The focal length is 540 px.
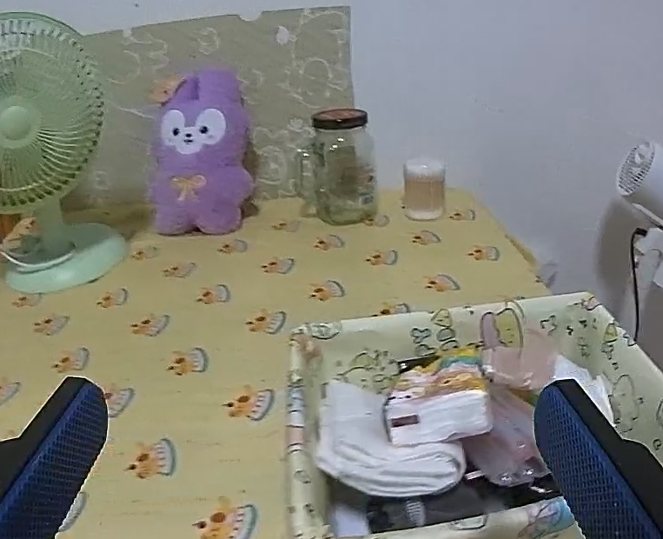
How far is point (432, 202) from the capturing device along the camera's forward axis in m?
0.700

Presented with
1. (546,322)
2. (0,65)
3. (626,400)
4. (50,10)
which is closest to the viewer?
(626,400)

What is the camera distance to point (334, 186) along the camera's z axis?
2.261 feet

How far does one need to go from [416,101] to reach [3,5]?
0.655m

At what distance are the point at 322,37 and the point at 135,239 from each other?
38.7 centimetres

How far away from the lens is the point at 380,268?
0.591m

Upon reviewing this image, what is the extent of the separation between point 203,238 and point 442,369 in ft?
1.559

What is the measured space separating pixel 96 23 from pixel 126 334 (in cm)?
47.4

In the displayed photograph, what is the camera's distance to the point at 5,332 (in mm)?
500

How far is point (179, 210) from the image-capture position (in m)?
0.687

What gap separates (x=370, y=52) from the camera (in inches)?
28.43

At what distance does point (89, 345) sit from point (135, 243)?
0.241 meters

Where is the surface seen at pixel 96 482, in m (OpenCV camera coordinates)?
(-0.162, 0.151, 0.329)

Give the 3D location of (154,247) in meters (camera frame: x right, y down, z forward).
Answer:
(-0.234, -0.028, 0.683)

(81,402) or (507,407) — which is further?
(507,407)

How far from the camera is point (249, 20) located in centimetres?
68.9

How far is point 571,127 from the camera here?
78.7cm

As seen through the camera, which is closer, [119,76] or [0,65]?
[0,65]

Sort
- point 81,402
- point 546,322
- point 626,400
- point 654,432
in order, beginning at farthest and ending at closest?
point 546,322
point 626,400
point 654,432
point 81,402

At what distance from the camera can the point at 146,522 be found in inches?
11.83

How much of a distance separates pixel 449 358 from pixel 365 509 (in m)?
0.102

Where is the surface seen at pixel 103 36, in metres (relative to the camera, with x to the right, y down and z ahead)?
(-0.332, -0.335, 0.677)

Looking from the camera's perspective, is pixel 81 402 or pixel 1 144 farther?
pixel 1 144
